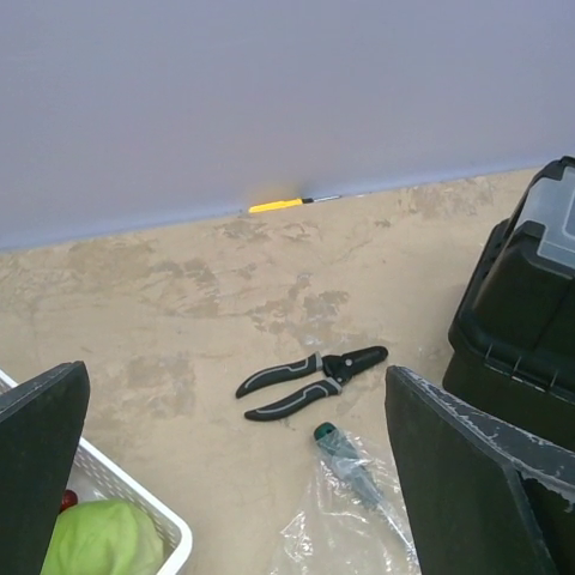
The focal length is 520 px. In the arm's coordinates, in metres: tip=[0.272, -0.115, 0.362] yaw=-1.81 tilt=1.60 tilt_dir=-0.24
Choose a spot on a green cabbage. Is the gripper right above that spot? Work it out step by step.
Green cabbage: at (103, 542)
Spot straight below the gripper: below the image
Offset right in the image ≈ -0.100 m
Offset up in the image ≈ 0.035 m
Image right, in the arm's axes = (cos(yaw), sin(yaw)) = (cos(-1.81), sin(-1.81)) = (-0.237, -0.972)
Image up, in the arm's axes = (-sin(yaw), cos(yaw)) = (0.972, -0.237)
Move = offset right × image right + offset up × image up = -0.100 × (-0.237, -0.972) + 0.035 × (0.972, -0.237) = (0.058, 0.089) m
Target = tip + move = (0.272, -0.115) + (0.058, 0.089) = (0.330, -0.026) m
Distance to move = √(0.058² + 0.089²) = 0.106 m
Lined up (within 0.02 m)? 0.106 ≥ 0.02, so no
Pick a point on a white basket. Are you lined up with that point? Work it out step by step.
White basket: at (100, 482)
Spot straight below the gripper: below the image
Offset right in the image ≈ -0.127 m
Offset up in the image ≈ 0.100 m
Image right, in the arm's axes = (cos(yaw), sin(yaw)) = (cos(-1.81), sin(-1.81)) = (-0.237, -0.972)
Image up, in the arm's axes = (-sin(yaw), cos(yaw)) = (0.972, -0.237)
Move = offset right × image right + offset up × image up = -0.127 × (-0.237, -0.972) + 0.100 × (0.972, -0.237) = (0.127, 0.100) m
Target = tip + move = (0.272, -0.115) + (0.127, 0.100) = (0.399, -0.015) m
Distance to move = √(0.127² + 0.100²) = 0.162 m
Lined up (within 0.02 m)? 0.162 ≥ 0.02, so no
